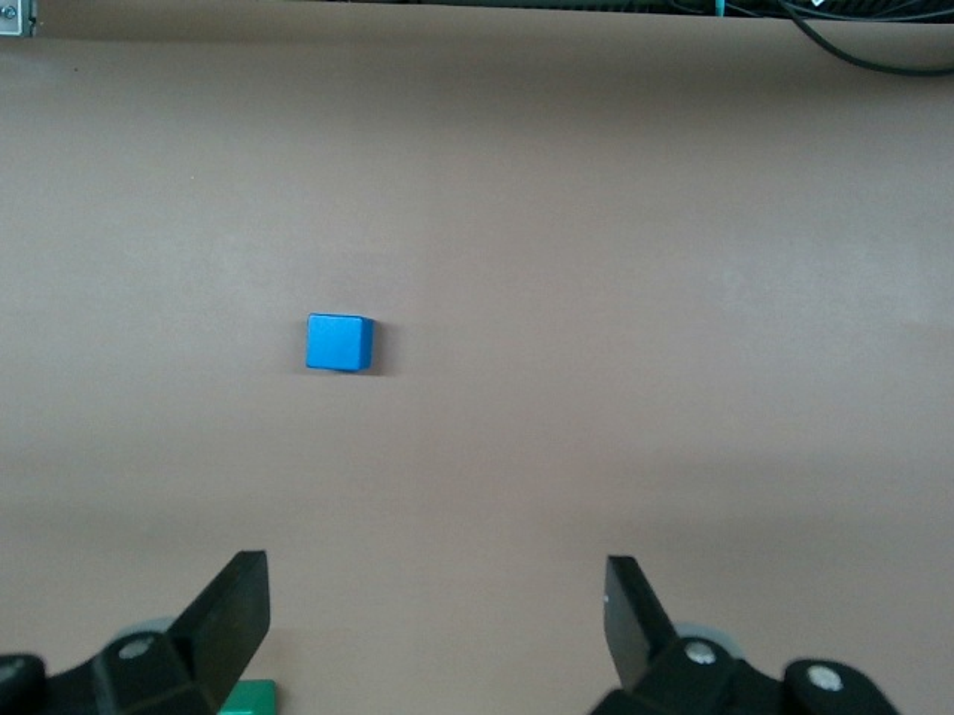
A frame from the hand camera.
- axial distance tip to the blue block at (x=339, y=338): 36.1 cm
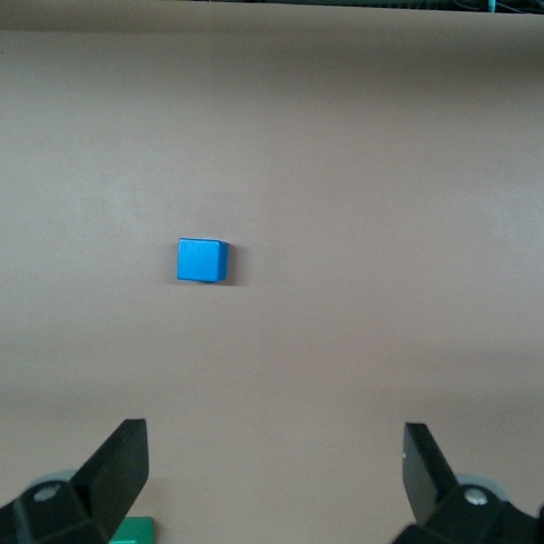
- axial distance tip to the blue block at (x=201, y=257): 36.1 cm
